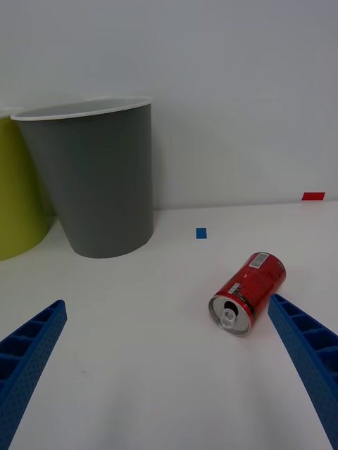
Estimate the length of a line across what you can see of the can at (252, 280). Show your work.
Physical size ~ 11.1 cm
Endpoints: (221, 327), (271, 254)
Size in the image = sqrt((271 - 221)**2 + (327 - 254)**2) = 88 px
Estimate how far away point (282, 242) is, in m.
0.466
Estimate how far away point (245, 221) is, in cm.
53.7
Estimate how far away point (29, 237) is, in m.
0.502
